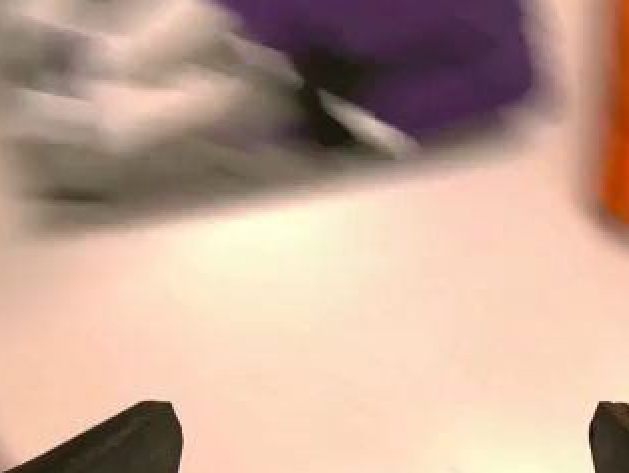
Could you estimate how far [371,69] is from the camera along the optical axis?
1.261ft

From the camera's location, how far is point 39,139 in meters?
0.36

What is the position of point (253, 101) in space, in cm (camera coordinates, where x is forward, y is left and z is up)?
(37.4, 2.7, 6.1)

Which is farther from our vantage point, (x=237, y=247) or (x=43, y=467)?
(x=237, y=247)

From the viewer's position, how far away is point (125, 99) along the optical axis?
0.36m

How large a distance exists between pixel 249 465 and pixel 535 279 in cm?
18.2

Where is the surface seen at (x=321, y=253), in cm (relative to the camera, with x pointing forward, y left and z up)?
(40.8, -0.4, -0.9)

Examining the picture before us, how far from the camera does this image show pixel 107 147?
1.175 ft

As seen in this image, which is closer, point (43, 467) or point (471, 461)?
point (43, 467)

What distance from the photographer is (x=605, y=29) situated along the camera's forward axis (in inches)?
17.70

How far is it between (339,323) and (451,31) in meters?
0.15

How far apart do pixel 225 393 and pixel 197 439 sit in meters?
0.03

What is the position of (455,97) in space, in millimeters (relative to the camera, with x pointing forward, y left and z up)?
(388, -70, 67)

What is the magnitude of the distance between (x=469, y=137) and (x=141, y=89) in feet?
0.56

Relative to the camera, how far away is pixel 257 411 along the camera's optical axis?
0.39 meters

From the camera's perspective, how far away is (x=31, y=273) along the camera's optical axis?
0.39 metres

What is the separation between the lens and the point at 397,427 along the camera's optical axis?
0.40m

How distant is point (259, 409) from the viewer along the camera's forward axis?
0.39 metres

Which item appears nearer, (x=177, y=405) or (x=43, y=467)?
(x=43, y=467)
